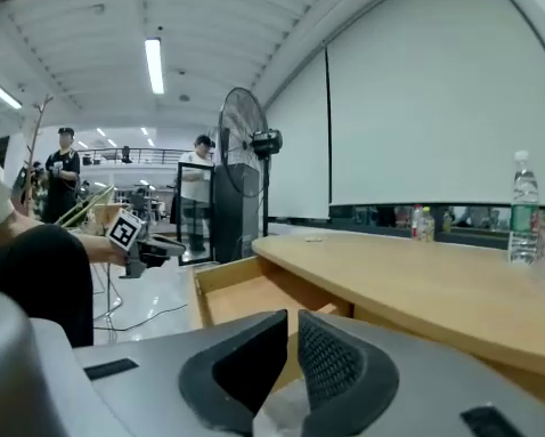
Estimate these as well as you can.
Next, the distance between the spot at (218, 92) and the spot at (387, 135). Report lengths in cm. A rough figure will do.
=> Roughly 318 centimeters in a straight line.
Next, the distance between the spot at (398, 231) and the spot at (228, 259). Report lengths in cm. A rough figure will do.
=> Roughly 157 centimeters in a straight line.
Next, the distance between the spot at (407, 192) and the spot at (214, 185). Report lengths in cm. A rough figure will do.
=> Roughly 171 centimeters in a straight line.
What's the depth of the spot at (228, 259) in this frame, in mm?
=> I'd say 1765 millimeters.
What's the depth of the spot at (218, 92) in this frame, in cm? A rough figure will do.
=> Depth: 288 centimeters.
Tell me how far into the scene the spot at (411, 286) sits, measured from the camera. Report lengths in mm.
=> Its depth is about 162 millimeters.
